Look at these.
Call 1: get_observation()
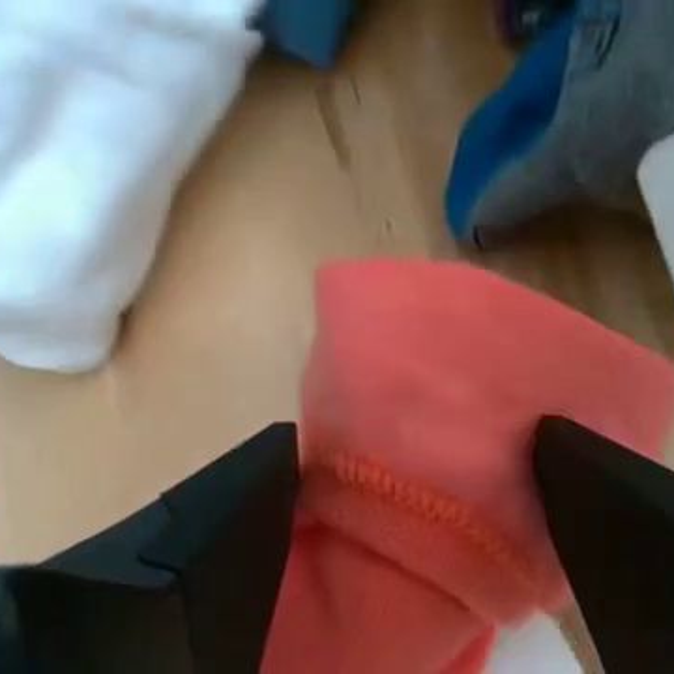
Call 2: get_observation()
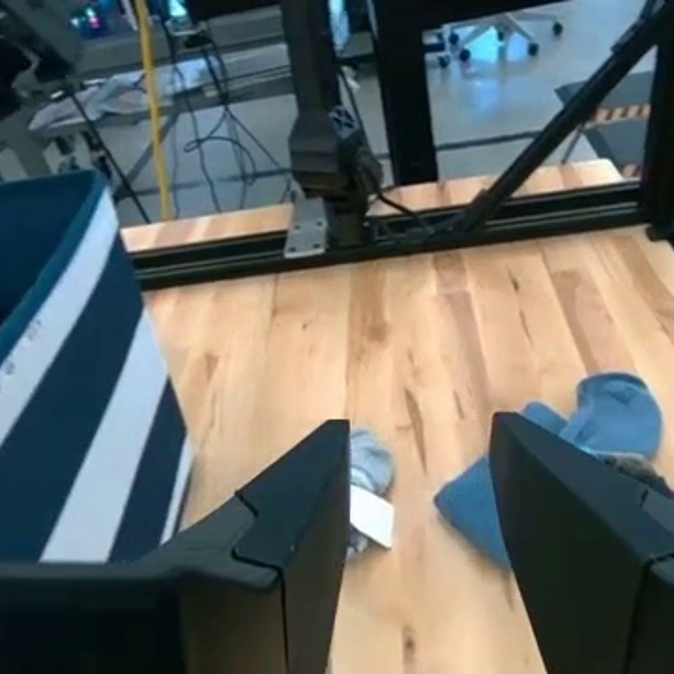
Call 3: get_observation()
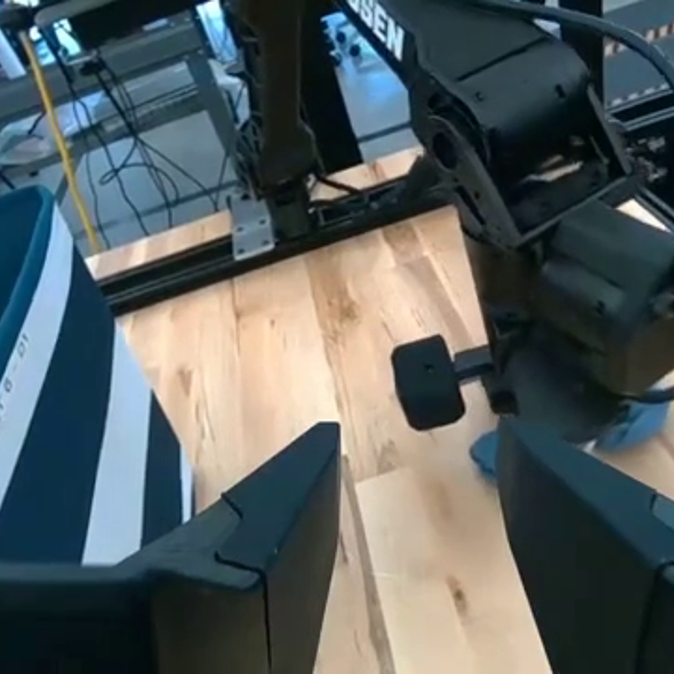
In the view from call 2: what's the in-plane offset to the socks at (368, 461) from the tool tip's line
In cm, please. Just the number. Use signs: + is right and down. [-1.3, 19.9]
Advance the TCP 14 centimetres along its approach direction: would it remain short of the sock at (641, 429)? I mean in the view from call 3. yes
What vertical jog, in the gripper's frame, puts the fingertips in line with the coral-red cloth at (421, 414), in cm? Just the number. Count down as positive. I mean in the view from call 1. -1.0
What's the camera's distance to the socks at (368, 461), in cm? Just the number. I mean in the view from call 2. 48.5
